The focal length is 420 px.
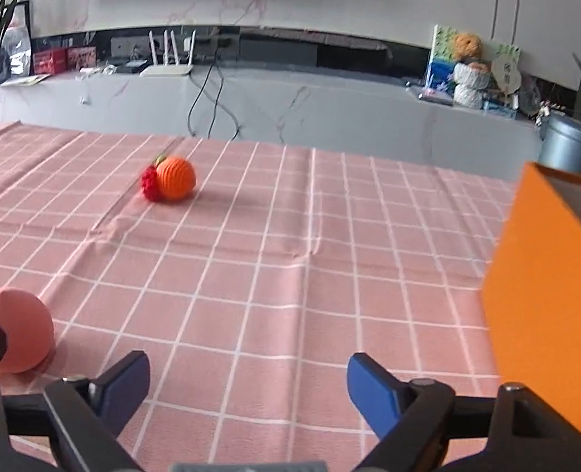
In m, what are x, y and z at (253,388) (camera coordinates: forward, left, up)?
(0.224, 0.020, -0.085)

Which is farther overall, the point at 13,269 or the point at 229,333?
the point at 13,269

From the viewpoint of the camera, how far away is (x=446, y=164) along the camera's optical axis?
1.52 meters

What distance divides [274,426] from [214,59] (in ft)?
5.54

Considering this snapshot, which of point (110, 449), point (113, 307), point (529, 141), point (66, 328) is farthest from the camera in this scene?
point (529, 141)

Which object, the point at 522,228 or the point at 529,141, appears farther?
the point at 529,141

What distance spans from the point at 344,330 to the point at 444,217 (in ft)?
0.71

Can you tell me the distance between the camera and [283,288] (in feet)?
0.99

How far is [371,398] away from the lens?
124mm

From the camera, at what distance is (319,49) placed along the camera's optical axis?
1.60 metres

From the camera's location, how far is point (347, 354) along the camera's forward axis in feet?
0.83

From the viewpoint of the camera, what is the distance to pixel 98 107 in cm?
153.3

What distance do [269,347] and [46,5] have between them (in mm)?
2092

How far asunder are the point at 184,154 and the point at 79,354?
1.096ft

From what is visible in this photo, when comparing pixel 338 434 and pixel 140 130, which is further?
pixel 140 130

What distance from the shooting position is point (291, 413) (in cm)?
21.1

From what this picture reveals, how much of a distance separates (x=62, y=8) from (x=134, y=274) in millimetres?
1919

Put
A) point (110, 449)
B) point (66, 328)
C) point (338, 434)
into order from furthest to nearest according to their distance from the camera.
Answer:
point (66, 328)
point (338, 434)
point (110, 449)

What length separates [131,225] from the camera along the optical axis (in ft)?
1.17

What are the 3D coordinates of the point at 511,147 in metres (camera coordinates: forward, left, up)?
(1.445, -0.864, 0.349)

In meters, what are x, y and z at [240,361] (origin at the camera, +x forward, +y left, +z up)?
(0.240, 0.029, -0.074)

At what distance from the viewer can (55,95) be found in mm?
1514

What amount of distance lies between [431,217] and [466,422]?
0.35 m
